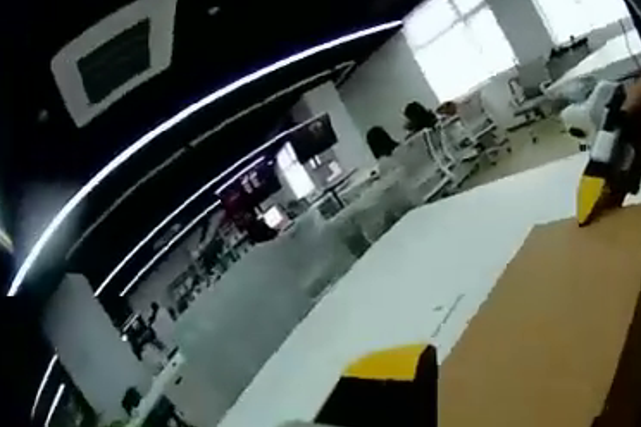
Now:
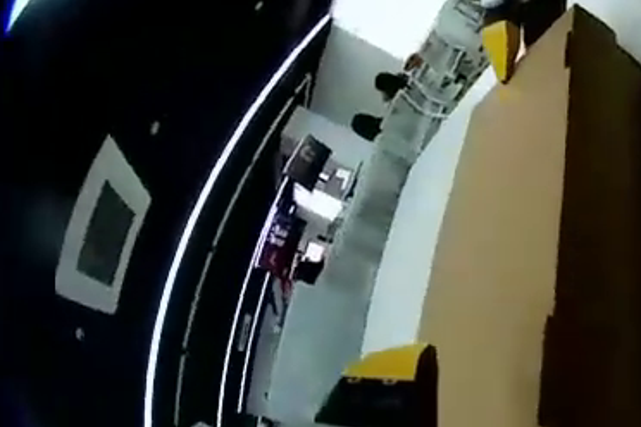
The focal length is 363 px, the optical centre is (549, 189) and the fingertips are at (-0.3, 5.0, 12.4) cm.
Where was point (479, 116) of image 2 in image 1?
[539, 237]
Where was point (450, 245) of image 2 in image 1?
[488, 326]
